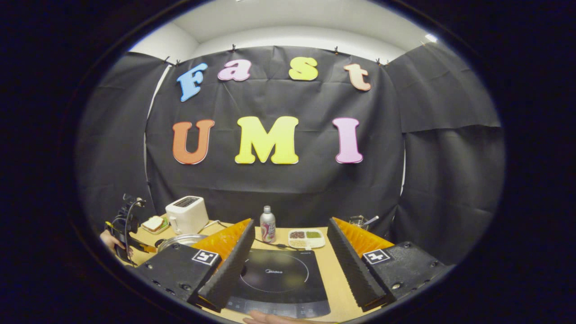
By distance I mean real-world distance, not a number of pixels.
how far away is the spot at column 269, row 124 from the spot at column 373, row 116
Roughly 68 centimetres in a straight line.
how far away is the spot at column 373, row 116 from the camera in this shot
Its depth is about 78 centimetres.
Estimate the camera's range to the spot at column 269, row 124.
Somewhere near 82 centimetres.
